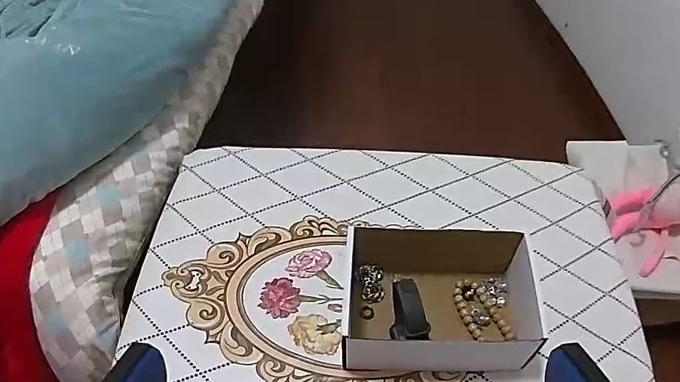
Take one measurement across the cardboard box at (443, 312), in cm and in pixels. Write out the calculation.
True size ≈ 13.7 cm
Endpoints: (443, 370), (445, 229)
Apparent size = √((445 − 443)² + (370 − 229)²) = 141 px
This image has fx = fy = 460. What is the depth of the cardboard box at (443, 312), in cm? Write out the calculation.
Depth = focal length × true size ÷ apparent size = 460 × 13.7 ÷ 141 = 44.7 cm
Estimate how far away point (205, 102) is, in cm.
73.9
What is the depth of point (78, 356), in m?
0.445
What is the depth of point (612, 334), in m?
0.441
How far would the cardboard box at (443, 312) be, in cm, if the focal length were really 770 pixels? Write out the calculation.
Depth = focal length × true size ÷ apparent size = 770 × 13.7 ÷ 141 = 74.8 cm
